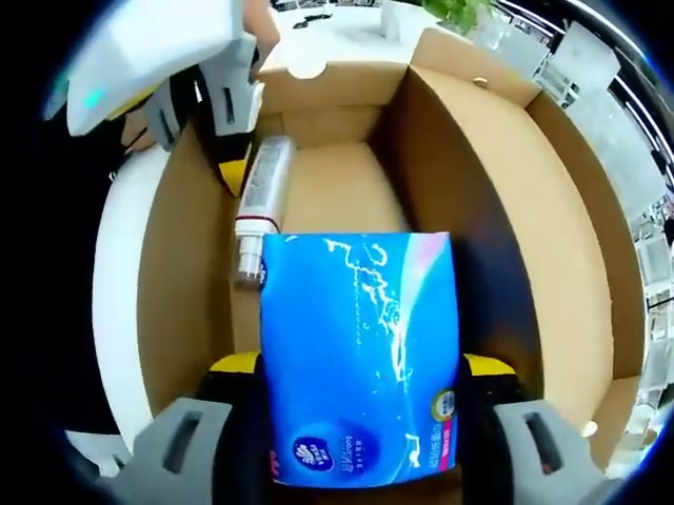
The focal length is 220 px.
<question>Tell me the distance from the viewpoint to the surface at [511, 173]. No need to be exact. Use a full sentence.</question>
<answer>Measured from the camera, the surface at [511, 173] is 9 centimeters away.</answer>
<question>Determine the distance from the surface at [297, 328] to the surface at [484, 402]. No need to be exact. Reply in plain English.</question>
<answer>Straight-line distance, the surface at [297, 328] to the surface at [484, 402]: 8 centimeters.</answer>
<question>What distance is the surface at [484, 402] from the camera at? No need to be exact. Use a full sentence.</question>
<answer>In camera coordinates, the surface at [484, 402] has a depth of 6 centimeters.</answer>
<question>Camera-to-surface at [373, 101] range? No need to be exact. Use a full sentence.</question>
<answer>The surface at [373, 101] appears at a camera distance of 15 centimeters.</answer>
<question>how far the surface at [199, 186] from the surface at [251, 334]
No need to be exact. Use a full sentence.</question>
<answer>The distance of the surface at [199, 186] from the surface at [251, 334] is about 11 centimeters.</answer>
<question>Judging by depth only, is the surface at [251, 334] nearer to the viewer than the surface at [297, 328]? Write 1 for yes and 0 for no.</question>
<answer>0</answer>
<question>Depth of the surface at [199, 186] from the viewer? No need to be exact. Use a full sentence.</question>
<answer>The surface at [199, 186] has a depth from the camera of 11 centimeters.</answer>
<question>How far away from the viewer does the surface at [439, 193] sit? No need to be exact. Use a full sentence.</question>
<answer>From the lens, the surface at [439, 193] is about 13 centimeters away.</answer>
